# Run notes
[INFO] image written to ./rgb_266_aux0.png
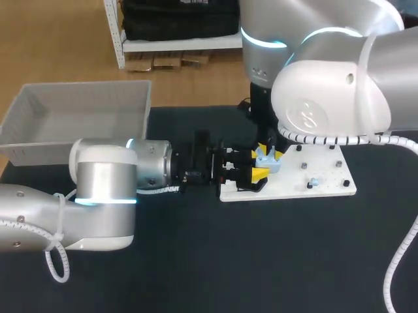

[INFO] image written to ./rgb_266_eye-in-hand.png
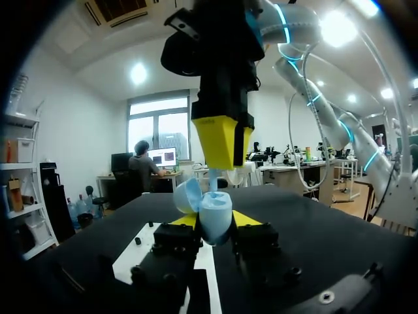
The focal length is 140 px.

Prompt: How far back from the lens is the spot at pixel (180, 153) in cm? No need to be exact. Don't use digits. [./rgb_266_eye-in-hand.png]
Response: Two hundred eighty-six centimetres.

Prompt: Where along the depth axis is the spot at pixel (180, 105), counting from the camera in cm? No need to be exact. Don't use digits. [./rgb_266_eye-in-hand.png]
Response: Two hundred eighty-four centimetres.

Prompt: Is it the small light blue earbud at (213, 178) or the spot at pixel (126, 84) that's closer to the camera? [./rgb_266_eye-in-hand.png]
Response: The small light blue earbud at (213, 178).

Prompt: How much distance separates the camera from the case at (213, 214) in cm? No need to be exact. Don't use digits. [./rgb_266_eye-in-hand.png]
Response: Nine centimetres.

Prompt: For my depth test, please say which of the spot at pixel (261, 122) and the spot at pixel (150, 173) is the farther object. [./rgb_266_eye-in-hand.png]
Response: The spot at pixel (261, 122).

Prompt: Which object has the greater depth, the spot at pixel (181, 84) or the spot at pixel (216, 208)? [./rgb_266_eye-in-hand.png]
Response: The spot at pixel (181, 84).

